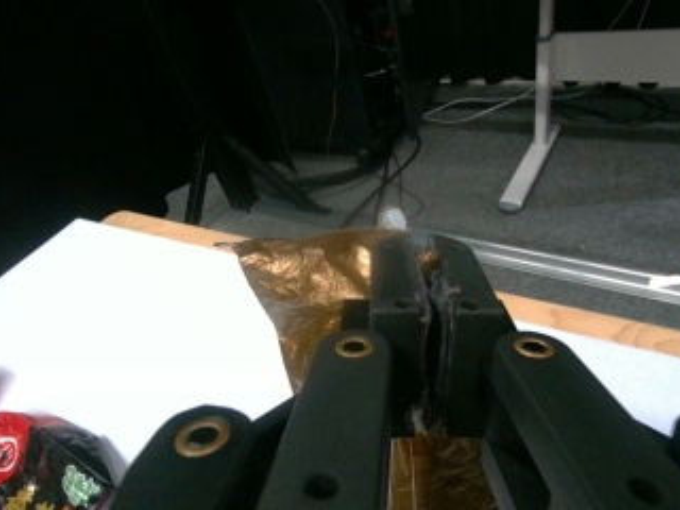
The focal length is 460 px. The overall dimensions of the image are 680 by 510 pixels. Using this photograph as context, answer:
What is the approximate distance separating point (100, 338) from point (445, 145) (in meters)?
1.560

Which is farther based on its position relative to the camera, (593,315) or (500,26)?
(500,26)

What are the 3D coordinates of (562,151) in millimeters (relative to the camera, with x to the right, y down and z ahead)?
(790, -366, 1584)

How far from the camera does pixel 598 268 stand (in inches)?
46.27

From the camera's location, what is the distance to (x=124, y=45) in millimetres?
1382

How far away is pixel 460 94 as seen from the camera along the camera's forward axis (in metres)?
2.059

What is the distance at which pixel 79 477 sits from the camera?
333mm

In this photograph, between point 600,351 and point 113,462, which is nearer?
point 600,351

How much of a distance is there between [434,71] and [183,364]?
6.677 ft

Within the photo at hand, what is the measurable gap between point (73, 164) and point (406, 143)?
1174mm

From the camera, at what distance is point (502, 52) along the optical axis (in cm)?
191.3

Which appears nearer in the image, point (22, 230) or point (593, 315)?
point (593, 315)

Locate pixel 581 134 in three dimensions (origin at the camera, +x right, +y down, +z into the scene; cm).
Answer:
(88.3, -43.9, 162.5)

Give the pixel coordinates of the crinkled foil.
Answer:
(315, 279)

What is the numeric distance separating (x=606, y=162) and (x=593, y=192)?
16.9cm

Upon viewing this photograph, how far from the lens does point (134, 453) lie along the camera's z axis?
370 millimetres

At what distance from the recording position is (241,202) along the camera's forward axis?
1.773 meters

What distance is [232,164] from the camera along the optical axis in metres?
1.682
